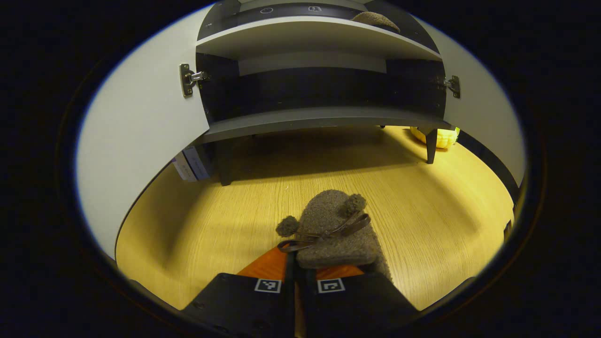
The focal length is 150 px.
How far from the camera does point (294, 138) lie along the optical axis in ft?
1.41

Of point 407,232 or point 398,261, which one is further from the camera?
point 407,232

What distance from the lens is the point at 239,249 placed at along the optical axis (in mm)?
166

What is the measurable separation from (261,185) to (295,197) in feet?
0.24

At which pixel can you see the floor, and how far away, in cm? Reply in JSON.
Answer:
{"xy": [211, 211], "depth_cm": 22.4}

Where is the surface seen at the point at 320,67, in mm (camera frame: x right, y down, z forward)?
(64, -365, 360)

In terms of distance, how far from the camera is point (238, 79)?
37.0cm

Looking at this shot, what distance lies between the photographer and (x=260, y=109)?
277 mm

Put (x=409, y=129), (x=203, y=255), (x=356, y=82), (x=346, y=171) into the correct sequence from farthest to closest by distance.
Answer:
(x=409, y=129)
(x=356, y=82)
(x=346, y=171)
(x=203, y=255)

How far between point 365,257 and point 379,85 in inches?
21.35

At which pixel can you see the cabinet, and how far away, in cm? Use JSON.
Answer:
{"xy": [319, 118], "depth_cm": 18.6}

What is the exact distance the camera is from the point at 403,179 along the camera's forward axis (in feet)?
0.80

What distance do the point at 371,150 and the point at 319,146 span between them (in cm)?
13.5

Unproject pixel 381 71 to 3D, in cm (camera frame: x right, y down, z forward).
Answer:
(28.2, -39.0, 34.6)

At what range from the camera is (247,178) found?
0.962ft

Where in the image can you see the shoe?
[331,228]

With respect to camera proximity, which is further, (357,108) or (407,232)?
(357,108)

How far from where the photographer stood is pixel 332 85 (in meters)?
0.39

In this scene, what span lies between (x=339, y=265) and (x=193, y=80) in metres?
0.29

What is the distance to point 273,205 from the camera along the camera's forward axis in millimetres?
229
